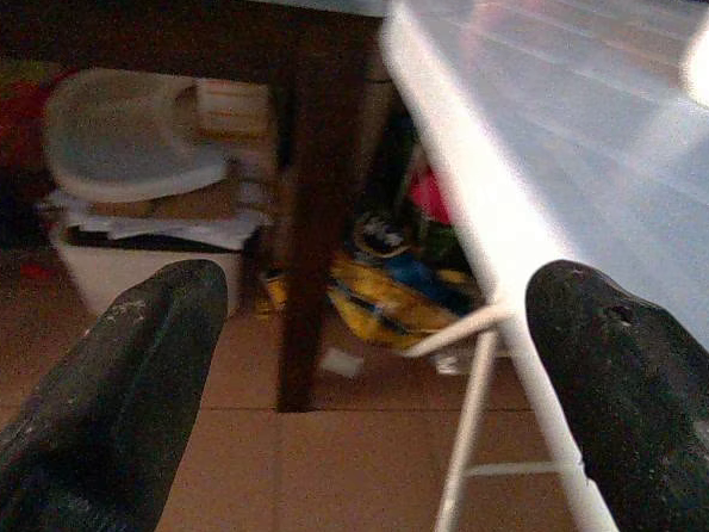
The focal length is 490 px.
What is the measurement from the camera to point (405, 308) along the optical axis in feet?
2.732

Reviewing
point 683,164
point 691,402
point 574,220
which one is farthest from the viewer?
point 683,164

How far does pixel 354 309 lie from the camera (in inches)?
34.09

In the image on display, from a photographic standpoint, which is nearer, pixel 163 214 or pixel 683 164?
pixel 683 164

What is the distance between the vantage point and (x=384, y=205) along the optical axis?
43.94 inches

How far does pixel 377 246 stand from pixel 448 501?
0.445 meters

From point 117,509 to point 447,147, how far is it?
213 millimetres

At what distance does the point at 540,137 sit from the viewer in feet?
0.735

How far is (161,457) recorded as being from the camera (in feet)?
0.235

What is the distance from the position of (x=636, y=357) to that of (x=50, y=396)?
80 mm

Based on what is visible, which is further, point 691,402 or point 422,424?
point 422,424

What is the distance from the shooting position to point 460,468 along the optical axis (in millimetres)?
662

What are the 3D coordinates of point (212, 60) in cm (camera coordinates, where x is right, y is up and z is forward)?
(-11.9, 17.3, 40.2)

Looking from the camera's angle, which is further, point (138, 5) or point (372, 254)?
point (372, 254)

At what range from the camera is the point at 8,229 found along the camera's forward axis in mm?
919

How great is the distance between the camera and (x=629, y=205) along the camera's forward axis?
0.192 meters

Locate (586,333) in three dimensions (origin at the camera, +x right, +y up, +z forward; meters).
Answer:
(0.039, -0.011, 0.083)

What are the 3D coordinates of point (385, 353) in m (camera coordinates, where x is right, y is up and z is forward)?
(0.060, -0.170, 0.944)

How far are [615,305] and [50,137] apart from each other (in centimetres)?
95.8

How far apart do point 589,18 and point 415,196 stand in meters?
0.606

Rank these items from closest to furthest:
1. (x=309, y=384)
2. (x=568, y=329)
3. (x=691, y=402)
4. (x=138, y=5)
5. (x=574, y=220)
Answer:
(x=691, y=402) < (x=568, y=329) < (x=574, y=220) < (x=138, y=5) < (x=309, y=384)

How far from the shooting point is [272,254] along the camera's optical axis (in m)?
0.895

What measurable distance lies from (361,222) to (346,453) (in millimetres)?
419
